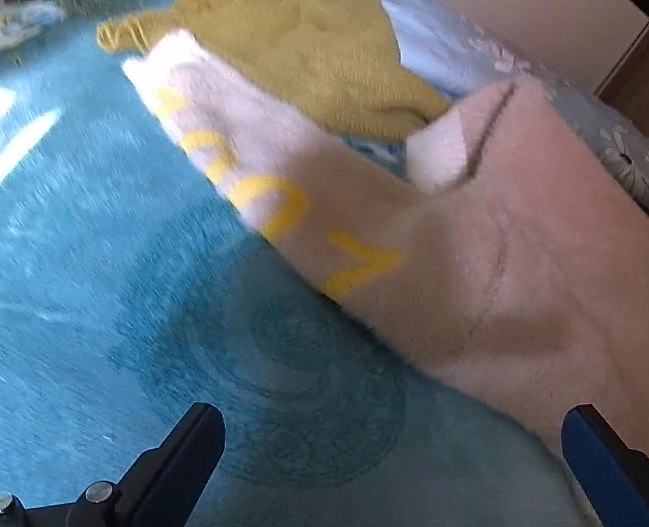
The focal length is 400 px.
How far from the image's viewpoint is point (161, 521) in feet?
0.222

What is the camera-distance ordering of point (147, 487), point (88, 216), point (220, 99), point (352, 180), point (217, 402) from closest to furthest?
point (147, 487) → point (217, 402) → point (88, 216) → point (352, 180) → point (220, 99)

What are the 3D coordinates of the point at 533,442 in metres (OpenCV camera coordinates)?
(0.116, 0.102, 0.188)

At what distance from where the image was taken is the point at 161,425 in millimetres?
145

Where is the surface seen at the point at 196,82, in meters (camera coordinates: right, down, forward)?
(-0.111, -0.151, 0.301)

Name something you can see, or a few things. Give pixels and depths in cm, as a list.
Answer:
- fluffy pale-pink sweater (523, 261): 22.3 cm

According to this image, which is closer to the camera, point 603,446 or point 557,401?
point 603,446

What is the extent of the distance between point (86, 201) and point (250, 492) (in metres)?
0.188

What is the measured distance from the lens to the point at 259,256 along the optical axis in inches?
8.85

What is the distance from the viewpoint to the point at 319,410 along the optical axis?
17.0cm

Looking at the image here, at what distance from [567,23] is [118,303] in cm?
194.6

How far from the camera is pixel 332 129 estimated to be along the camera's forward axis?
13.41 inches

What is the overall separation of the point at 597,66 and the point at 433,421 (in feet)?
6.513

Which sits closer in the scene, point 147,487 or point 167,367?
point 147,487

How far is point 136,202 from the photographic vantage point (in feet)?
0.739

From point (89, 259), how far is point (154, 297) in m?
0.047

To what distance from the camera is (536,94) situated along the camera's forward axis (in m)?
0.282

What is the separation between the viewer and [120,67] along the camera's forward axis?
326 mm
